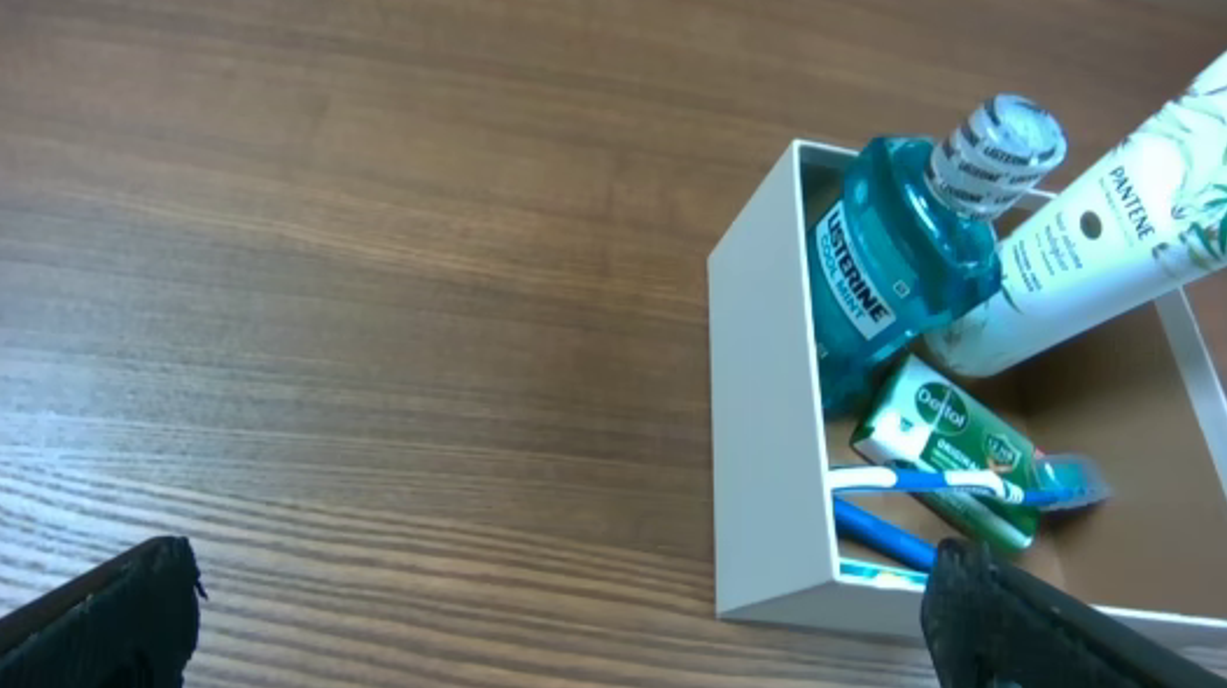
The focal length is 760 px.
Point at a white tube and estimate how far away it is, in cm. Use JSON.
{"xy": [1148, 201], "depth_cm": 28.2}
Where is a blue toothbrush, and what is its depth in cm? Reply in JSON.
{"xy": [964, 486], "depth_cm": 34.1}
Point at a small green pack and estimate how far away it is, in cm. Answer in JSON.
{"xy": [948, 434], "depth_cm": 35.9}
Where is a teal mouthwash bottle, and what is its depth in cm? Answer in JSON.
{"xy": [896, 269], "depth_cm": 28.9}
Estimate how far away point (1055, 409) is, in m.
0.39
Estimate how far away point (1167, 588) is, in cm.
31.6
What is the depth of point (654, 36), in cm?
49.3
